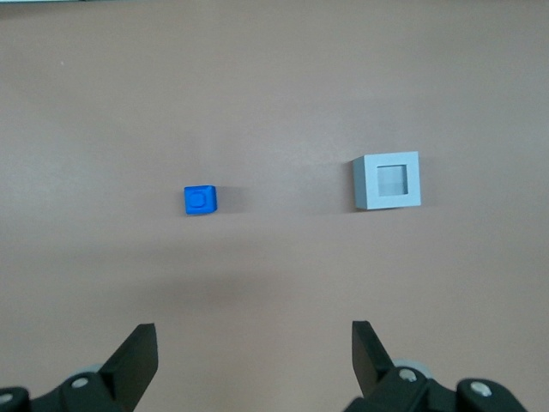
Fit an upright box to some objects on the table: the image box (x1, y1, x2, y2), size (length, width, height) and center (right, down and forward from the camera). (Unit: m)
1. light blue square box: [353, 152, 421, 209], [0.101, 0.091, 0.078], [0.193, -0.044, 0.588] m

